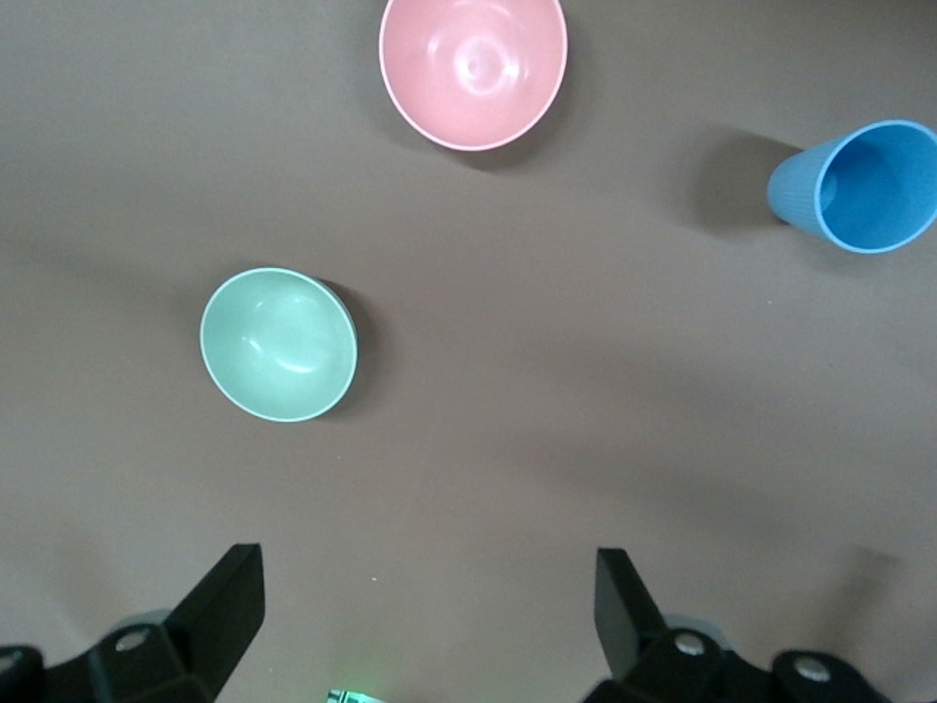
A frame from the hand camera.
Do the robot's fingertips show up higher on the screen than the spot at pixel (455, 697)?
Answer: yes
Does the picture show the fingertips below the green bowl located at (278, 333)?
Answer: yes
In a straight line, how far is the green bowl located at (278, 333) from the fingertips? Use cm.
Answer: 40.5 centimetres
